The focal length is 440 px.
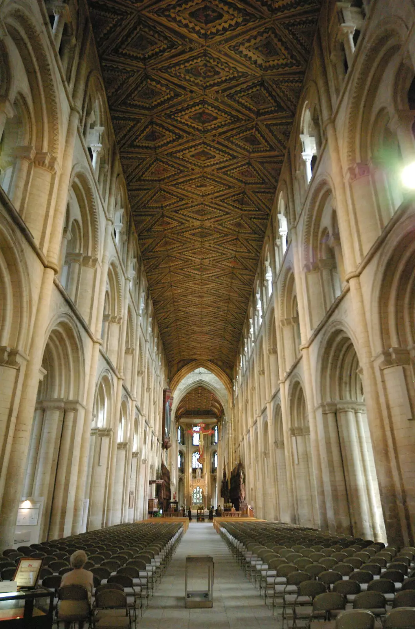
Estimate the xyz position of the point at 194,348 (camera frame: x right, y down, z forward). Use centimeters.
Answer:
(-119, 304, 3956)

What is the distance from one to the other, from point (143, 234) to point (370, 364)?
52.4ft

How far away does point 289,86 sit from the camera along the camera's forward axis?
15172 mm

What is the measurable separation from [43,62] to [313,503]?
50.2 feet

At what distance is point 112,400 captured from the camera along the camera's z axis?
17.1m

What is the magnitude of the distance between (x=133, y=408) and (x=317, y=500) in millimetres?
10883

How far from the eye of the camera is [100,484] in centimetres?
1566

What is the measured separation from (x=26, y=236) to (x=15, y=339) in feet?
6.92

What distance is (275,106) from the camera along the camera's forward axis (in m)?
16.0

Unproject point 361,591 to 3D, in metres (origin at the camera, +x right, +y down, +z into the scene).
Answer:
(1.61, 2.90, 4.57)

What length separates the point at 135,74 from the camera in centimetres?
1473

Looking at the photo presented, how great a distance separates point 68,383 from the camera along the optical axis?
12.8m

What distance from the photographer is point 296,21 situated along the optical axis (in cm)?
1312

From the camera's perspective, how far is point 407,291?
365 inches

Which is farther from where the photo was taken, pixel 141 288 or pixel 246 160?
pixel 141 288

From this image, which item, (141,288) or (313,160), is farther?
(141,288)

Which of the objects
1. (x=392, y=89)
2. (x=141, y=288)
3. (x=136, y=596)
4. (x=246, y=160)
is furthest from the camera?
(x=141, y=288)

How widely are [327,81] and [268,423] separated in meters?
15.3

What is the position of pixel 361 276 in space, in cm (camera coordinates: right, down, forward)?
(365, -90, 1033)

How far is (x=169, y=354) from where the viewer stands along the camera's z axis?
132ft

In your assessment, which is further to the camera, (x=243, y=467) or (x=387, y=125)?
(x=243, y=467)

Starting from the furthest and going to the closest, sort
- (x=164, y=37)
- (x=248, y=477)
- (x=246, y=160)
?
(x=248, y=477)
(x=246, y=160)
(x=164, y=37)

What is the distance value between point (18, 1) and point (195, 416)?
5565 cm
